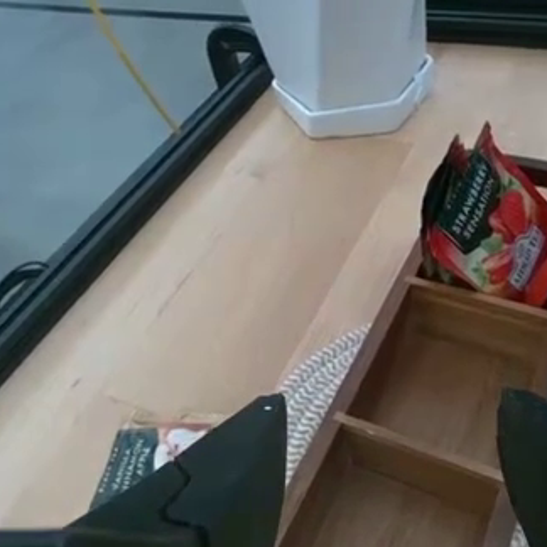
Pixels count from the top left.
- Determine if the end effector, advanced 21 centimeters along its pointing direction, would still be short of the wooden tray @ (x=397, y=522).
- no
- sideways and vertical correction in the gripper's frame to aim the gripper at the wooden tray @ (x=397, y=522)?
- right 1.5 centimeters, then down 11.1 centimeters
